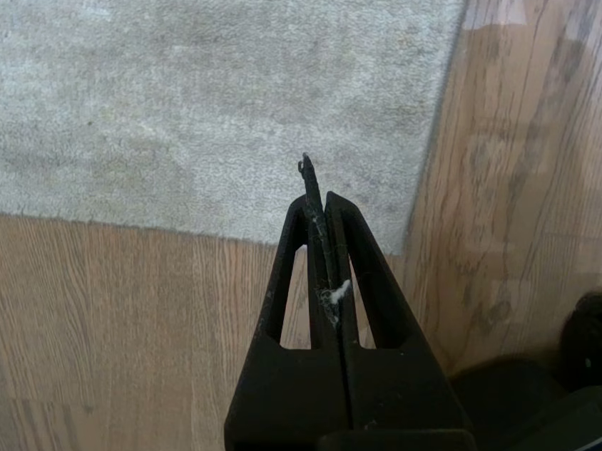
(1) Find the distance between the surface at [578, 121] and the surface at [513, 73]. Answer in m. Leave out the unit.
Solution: 0.083
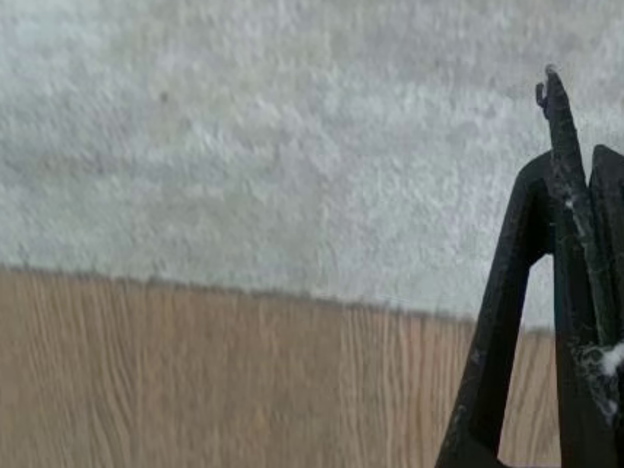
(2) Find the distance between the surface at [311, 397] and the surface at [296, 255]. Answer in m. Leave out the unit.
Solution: 0.092
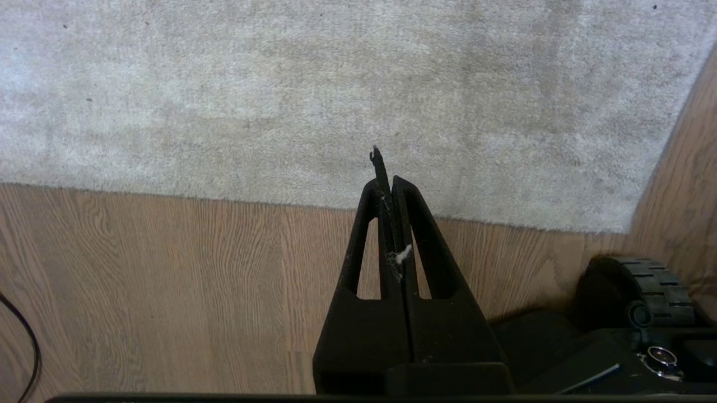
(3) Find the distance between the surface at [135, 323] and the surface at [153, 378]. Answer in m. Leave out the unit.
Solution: 0.130
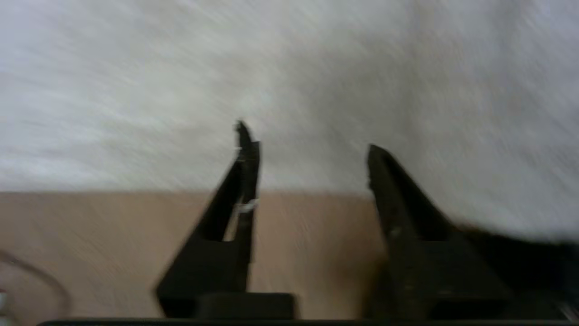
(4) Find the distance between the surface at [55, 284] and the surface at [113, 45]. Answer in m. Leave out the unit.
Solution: 0.593
